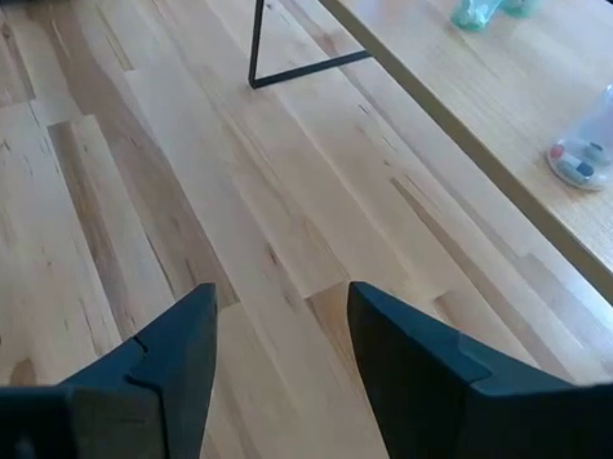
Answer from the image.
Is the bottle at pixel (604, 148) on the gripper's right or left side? right
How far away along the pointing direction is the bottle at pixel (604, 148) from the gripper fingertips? roughly 3.7 inches
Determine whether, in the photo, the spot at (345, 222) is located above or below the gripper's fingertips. above
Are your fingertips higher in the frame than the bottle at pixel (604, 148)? no
